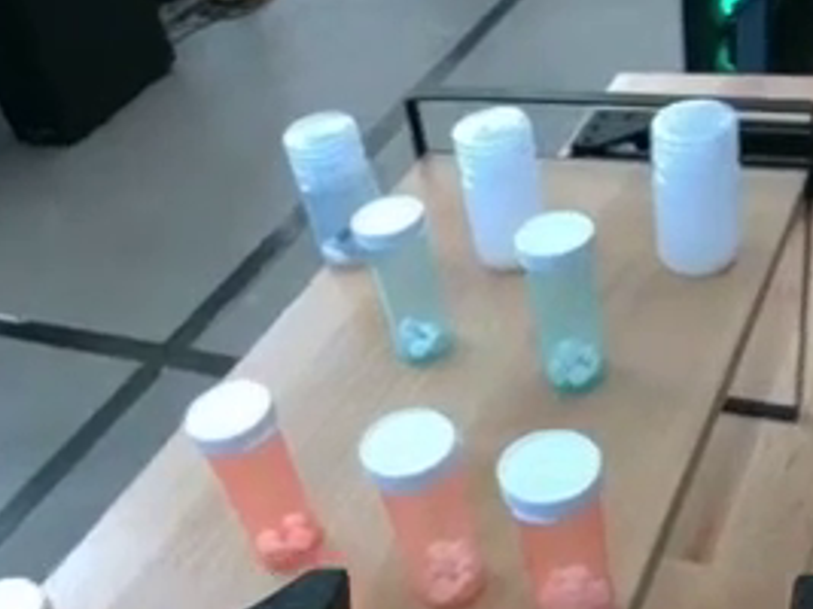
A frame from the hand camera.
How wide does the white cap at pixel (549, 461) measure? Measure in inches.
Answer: ~1.0 in.
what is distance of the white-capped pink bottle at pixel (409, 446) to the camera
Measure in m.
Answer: ~0.268 m.
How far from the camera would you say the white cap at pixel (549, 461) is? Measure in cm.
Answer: ~25.0 cm.
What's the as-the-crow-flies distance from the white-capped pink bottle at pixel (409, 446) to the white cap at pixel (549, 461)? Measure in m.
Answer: ~0.041 m.
